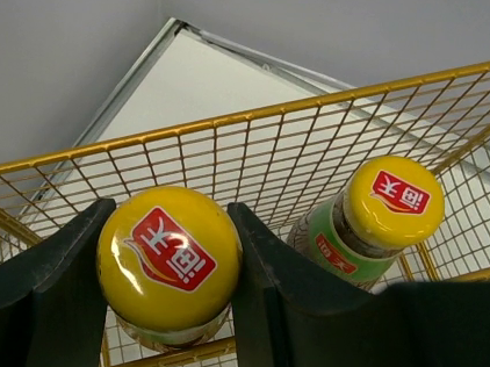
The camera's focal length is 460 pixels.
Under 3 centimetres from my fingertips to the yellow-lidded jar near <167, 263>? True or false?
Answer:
False.
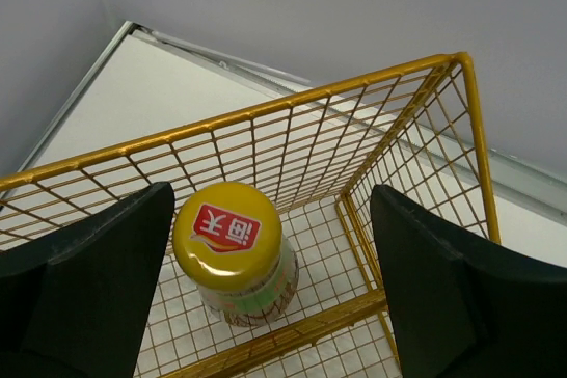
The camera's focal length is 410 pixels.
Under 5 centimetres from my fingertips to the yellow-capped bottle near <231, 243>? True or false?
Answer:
True.
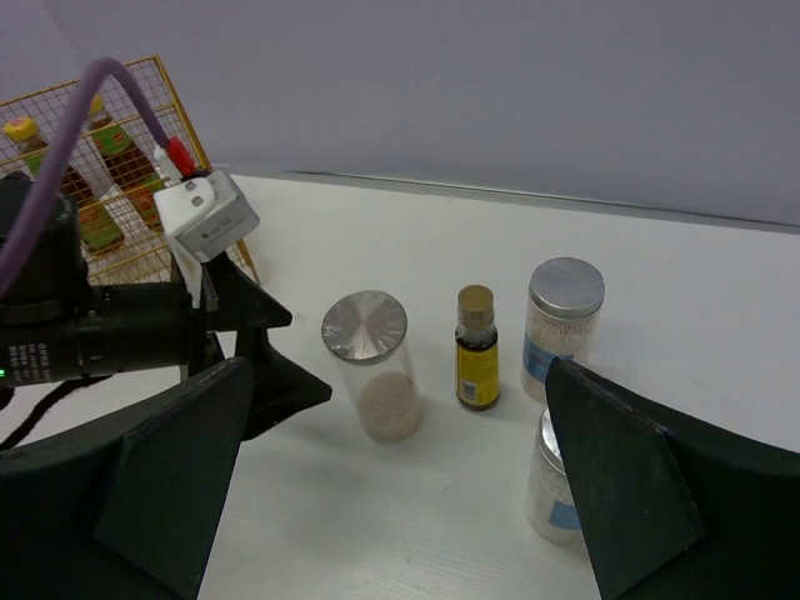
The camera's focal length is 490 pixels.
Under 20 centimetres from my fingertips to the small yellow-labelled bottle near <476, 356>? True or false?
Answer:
False.
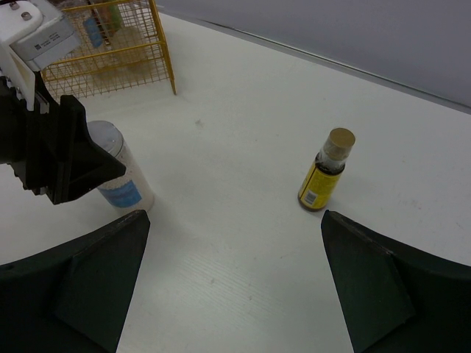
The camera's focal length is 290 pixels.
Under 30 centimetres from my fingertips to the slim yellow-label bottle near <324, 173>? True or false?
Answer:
True.
